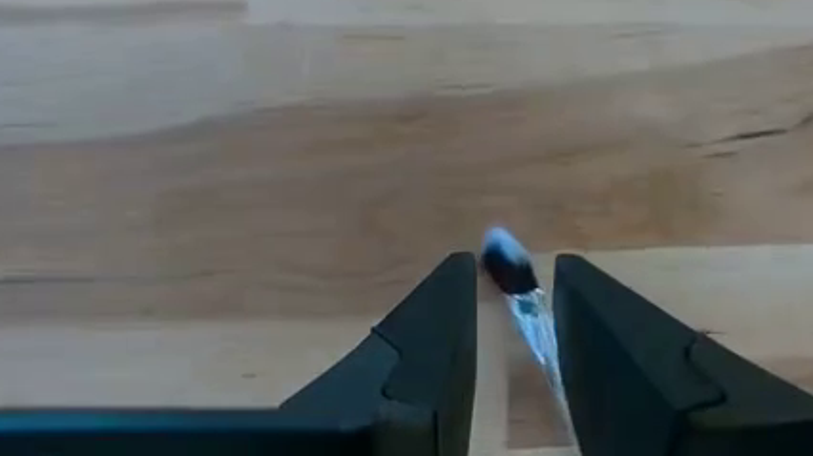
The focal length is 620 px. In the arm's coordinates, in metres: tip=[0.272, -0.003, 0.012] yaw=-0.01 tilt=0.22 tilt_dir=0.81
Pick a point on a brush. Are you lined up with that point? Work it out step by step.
Brush: at (506, 260)
Where the gripper would land: (510, 267)
Error right in the picture ≈ -0.001 m
Error up in the picture ≈ 0.002 m
Picture right, in the arm's axes = (cos(yaw), sin(yaw)) = (cos(-0.01), sin(-0.01)) = (1.000, -0.010)
Picture up, in the arm's axes = (-sin(yaw), cos(yaw)) = (0.010, 1.000)
Move = error right * picture right + error up * picture up = -0.001 * (1.000, -0.010) + 0.002 * (0.010, 1.000) = (-0.001, 0.002) m
Target = tip + move = (0.272, -0.003) + (-0.001, 0.002) = (0.271, -0.001) m
Length of the move = sqrt((-0.001)^2 + 0.002^2) = 0.002 m
Lined up (within 0.02 m)? 0.002 < 0.02, so yes
